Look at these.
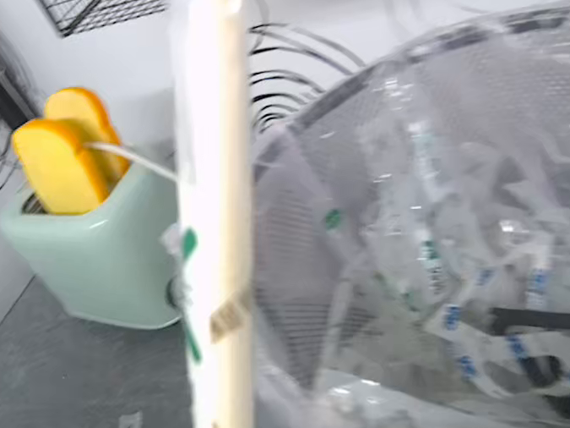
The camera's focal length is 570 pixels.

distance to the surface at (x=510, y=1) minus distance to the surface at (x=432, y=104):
8.8 inches
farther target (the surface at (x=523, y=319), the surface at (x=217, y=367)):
the surface at (x=523, y=319)
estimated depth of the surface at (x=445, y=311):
12.6 inches
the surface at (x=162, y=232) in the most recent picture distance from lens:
22.7 inches
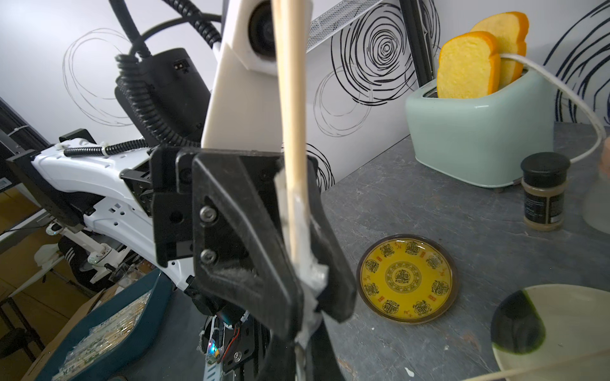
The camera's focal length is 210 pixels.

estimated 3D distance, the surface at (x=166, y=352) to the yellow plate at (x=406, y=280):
21.7 inches
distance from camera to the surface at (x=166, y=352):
19.5 inches
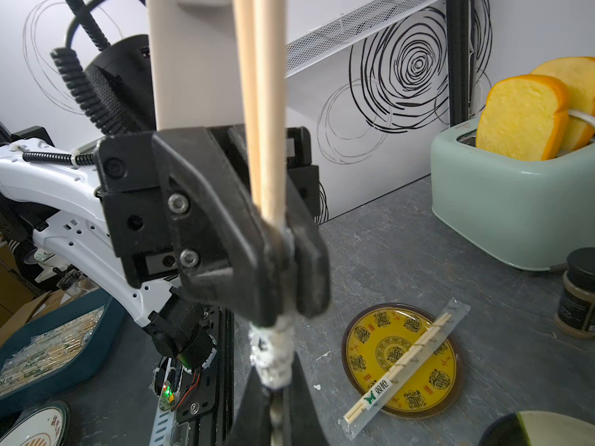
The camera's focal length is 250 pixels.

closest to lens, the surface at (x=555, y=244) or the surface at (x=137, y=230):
the surface at (x=137, y=230)
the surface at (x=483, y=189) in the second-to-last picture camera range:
16.0 inches
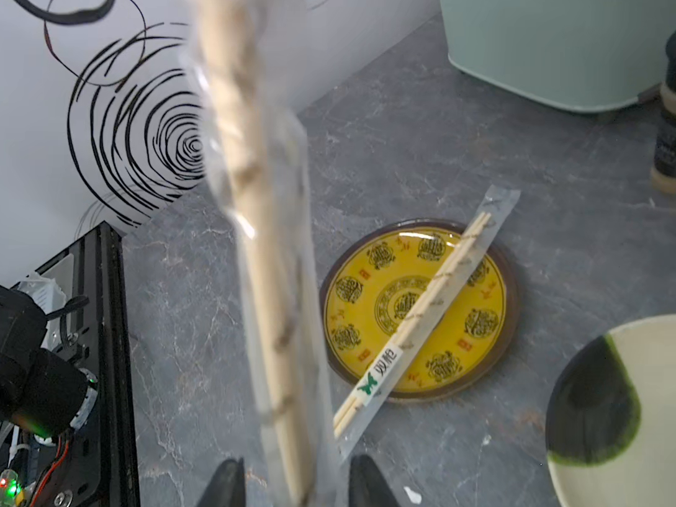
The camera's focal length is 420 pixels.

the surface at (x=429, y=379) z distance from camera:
11.6 inches
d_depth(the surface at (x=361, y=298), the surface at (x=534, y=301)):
1.9 inches
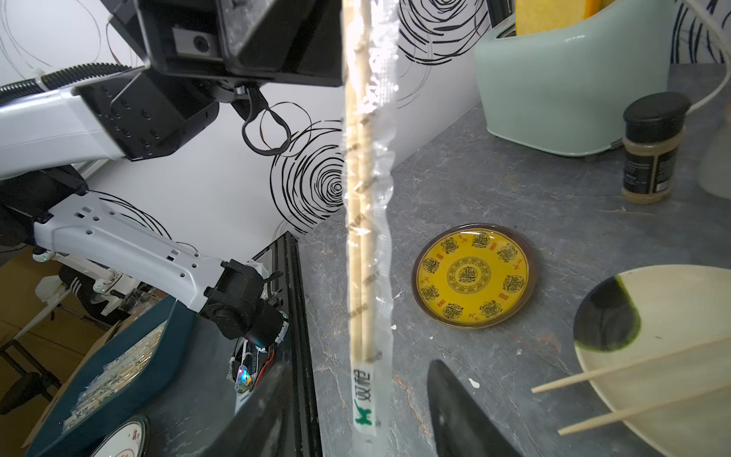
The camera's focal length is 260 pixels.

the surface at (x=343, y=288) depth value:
18.0 inches
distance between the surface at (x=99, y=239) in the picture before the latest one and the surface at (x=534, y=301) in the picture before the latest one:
23.0 inches
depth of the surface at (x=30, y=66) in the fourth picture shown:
18.9 inches
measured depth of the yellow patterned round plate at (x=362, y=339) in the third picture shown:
15.8 inches
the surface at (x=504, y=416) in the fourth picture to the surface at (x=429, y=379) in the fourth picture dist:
1.9 inches
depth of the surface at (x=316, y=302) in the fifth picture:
18.5 inches
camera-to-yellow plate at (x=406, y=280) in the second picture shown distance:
13.6 inches
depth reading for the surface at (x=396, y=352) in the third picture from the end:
14.7 inches
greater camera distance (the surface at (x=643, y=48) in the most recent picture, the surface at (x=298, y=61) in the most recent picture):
the surface at (x=643, y=48) in the most recent picture
